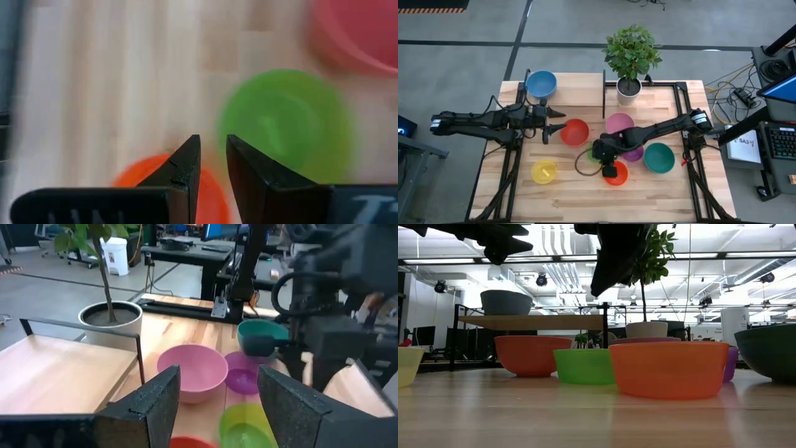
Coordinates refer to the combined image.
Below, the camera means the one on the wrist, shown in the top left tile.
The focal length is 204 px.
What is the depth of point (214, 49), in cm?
23.5
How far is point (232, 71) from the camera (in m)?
0.231
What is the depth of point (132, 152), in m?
0.233
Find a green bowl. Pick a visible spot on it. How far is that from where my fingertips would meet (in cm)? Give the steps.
Where the fingertips would meet: pixel (217, 146), depth ≈ 10.9 cm
Green bowl: pixel (283, 125), depth ≈ 21.9 cm
Forward = object depth − fingertip depth = 21.9 − 10.9 = 11.0 cm
Right of the fingertips ≈ 8.2 cm
Down from the fingertips ≈ -0.3 cm
Distance = √(forward² + right² + down²) = √(11.0² + 8.2² + (-0.3)²) = 13.7 cm
